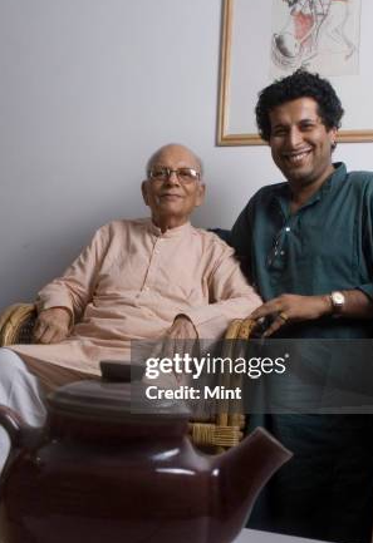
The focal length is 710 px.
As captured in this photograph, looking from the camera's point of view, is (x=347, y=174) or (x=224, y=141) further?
(x=224, y=141)

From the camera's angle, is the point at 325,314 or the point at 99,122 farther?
the point at 99,122

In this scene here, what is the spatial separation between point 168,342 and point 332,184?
2.45 feet

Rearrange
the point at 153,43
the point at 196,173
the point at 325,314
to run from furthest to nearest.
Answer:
the point at 153,43 → the point at 196,173 → the point at 325,314

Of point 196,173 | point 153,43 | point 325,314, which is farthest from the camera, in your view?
point 153,43

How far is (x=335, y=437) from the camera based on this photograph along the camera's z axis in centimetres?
198

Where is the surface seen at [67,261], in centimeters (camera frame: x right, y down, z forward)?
(-51, -4, 302)

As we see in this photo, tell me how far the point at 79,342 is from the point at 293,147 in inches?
36.3

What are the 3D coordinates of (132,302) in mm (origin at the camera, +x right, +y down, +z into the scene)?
(-175, 102, 2301)

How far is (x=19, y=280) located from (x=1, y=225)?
263mm

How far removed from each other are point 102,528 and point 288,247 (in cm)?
175

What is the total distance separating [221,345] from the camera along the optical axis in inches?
81.2

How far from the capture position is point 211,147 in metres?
2.83

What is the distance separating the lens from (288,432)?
1976 millimetres

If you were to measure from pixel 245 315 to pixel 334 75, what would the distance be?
1100 mm

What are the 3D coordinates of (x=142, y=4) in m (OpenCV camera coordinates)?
(-0.19, -1.15, 2.99)

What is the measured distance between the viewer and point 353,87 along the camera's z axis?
2.66 metres

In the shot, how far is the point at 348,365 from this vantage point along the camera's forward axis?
203 centimetres

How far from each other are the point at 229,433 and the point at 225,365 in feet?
0.64

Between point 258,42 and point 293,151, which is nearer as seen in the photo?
point 293,151

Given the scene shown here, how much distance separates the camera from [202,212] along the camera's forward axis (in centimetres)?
283

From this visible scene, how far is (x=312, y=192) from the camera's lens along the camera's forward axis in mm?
2337

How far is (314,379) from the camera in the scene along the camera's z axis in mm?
2031
